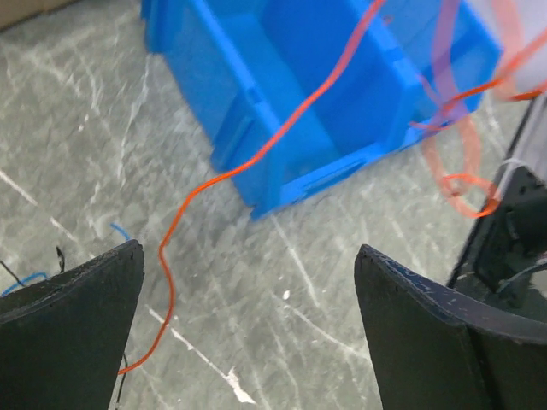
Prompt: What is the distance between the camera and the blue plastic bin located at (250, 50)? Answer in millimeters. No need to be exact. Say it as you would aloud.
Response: Four hundred one millimetres.

